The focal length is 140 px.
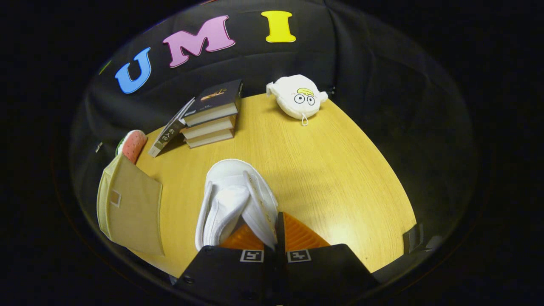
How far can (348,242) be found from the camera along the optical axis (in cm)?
17.2

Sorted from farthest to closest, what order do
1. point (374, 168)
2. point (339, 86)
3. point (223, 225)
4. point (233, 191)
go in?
point (339, 86)
point (374, 168)
point (233, 191)
point (223, 225)

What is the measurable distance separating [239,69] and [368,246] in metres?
0.855

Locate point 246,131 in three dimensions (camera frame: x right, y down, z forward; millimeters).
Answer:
(-88, -96, 415)

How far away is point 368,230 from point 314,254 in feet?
0.668

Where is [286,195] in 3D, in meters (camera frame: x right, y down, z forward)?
(0.021, 0.082, 0.258)

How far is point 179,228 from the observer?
0.741 ft

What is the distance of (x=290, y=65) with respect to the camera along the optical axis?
1.907ft

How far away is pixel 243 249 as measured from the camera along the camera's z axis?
73mm

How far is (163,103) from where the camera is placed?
525 millimetres

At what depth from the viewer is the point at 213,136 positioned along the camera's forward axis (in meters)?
0.384

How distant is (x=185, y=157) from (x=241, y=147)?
0.648 feet

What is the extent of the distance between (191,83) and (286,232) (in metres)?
0.783

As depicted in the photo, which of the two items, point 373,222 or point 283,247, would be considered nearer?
point 283,247

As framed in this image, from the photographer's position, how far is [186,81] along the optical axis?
49.2 cm

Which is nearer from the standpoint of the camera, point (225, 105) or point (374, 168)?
point (374, 168)

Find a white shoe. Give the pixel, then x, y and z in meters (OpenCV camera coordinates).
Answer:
(232, 199), at (-0.040, 0.044, 0.120)

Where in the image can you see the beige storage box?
(130,208)

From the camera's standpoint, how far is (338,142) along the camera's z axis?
33.3 cm

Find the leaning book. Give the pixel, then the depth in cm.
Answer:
(170, 132), 34.3 cm

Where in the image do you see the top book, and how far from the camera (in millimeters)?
(217, 98), 356 millimeters
